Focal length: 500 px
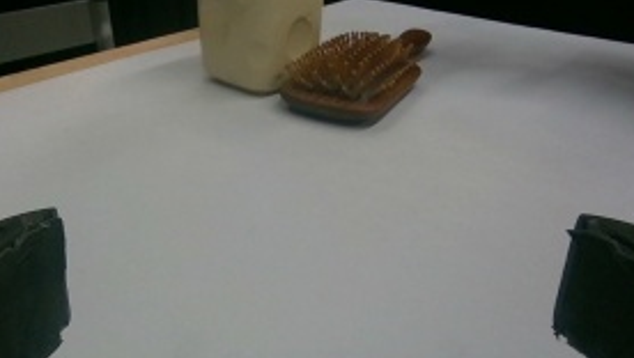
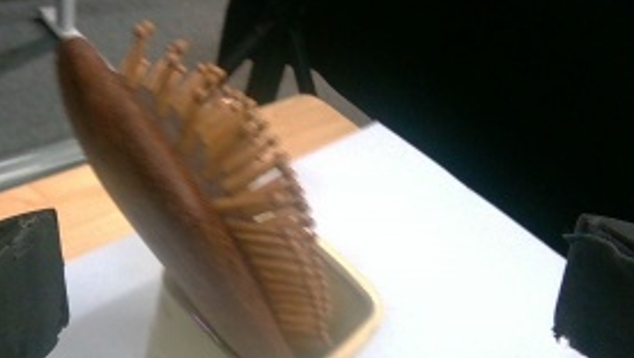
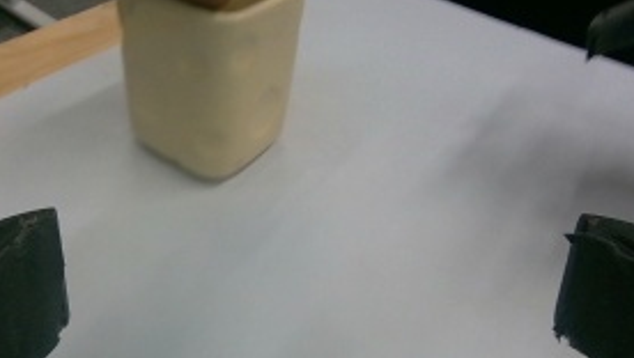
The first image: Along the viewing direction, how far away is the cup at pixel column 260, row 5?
37.1cm
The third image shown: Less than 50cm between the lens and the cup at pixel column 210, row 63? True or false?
true
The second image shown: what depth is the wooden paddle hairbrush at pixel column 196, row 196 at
10.4cm
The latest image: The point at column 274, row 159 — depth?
33.3cm
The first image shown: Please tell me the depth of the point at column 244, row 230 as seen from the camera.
25.2cm
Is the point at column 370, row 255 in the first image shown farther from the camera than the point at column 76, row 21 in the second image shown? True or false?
false
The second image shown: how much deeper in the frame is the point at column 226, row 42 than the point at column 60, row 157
33.0cm
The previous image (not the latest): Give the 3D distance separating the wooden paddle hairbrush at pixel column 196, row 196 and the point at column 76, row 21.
189.2cm
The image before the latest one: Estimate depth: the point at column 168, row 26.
189.6cm
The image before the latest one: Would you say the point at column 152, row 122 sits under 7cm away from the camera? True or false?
false
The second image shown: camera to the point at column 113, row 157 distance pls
10.4cm
